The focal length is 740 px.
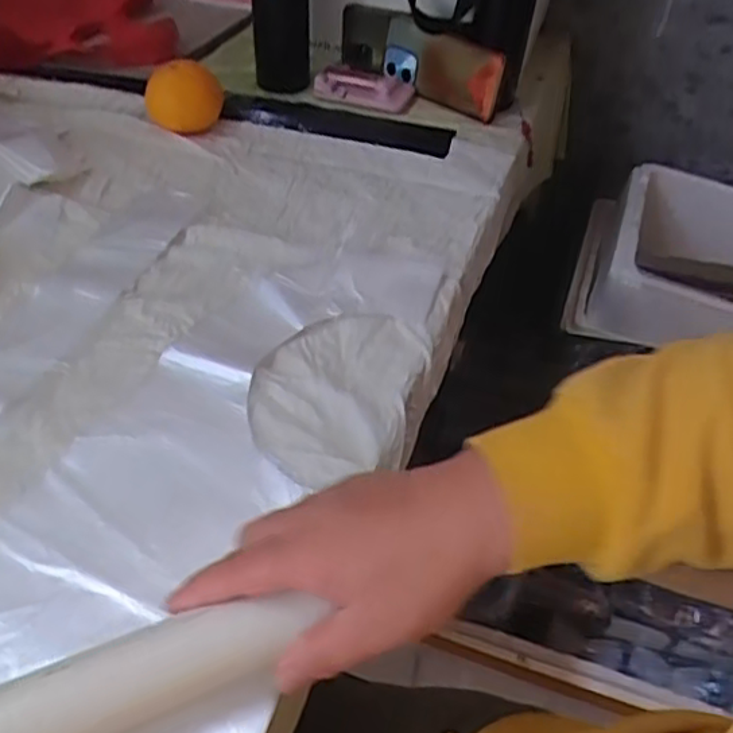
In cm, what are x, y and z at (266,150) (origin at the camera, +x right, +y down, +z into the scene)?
(-9.9, -21.4, 73.6)

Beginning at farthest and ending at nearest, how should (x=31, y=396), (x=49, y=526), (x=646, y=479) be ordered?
(x=31, y=396), (x=49, y=526), (x=646, y=479)

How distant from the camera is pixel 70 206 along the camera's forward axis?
644 mm

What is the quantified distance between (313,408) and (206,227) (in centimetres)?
22.7

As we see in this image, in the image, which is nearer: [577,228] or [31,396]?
[31,396]

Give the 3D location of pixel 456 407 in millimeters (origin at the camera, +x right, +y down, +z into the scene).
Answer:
(88, 41, 735)

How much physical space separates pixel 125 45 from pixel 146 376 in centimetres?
51.0

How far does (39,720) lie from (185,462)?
0.176m

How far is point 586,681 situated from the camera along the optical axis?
2.548 feet

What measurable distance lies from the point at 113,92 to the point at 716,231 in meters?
0.806

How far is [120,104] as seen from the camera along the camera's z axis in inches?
29.95

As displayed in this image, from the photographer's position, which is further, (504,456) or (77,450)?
(77,450)

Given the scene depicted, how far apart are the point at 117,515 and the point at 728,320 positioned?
0.713m

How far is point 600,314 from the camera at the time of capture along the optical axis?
0.869 metres

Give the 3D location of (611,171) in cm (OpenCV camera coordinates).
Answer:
(34.2, -27.2, 104.0)

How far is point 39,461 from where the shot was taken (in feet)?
1.541

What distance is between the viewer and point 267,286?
1.894 ft

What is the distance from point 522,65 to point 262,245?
18.82 inches

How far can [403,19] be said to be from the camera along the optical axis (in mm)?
766

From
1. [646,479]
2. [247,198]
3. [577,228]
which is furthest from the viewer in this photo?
[577,228]

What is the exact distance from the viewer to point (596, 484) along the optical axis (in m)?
0.320

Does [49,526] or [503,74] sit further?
[503,74]

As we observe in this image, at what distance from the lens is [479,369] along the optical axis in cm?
83.7
